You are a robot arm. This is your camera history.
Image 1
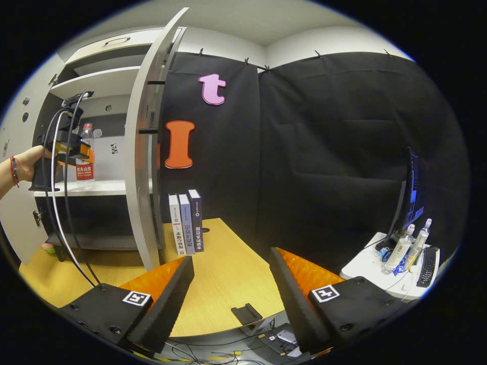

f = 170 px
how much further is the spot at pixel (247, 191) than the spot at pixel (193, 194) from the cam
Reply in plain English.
48.7 centimeters more distance.
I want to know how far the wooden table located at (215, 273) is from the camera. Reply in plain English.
The wooden table located at (215, 273) sits about 50.0 centimeters away.
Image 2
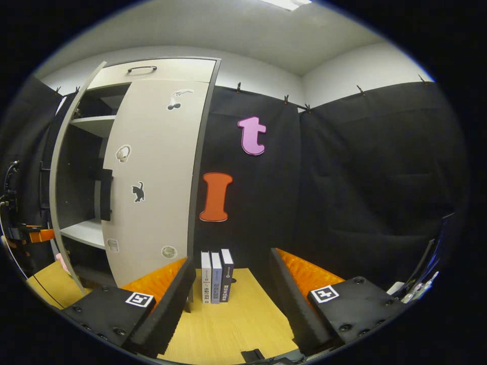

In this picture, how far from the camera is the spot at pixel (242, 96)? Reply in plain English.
That's 105.1 centimeters.
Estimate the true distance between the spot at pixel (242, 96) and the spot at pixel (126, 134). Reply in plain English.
The distance is about 97.5 centimeters.
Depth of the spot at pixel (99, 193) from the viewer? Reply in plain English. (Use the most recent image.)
Approximately 54.7 centimeters.
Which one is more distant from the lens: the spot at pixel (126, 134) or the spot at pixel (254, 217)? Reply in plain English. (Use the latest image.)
The spot at pixel (254, 217) lies farther out.
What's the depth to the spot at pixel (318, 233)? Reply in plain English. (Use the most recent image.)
It's 87.8 centimeters away.
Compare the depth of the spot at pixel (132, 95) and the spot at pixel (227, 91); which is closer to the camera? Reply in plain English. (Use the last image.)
The spot at pixel (132, 95) is closer to the camera.
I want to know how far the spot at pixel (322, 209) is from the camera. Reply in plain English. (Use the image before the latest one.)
Around 83.0 centimeters.
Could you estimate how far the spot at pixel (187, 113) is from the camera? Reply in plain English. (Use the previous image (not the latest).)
Close to 84.3 centimeters.
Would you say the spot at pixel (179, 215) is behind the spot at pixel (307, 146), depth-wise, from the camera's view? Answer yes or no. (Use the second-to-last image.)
no
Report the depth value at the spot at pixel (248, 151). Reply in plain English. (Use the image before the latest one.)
105.5 centimeters.
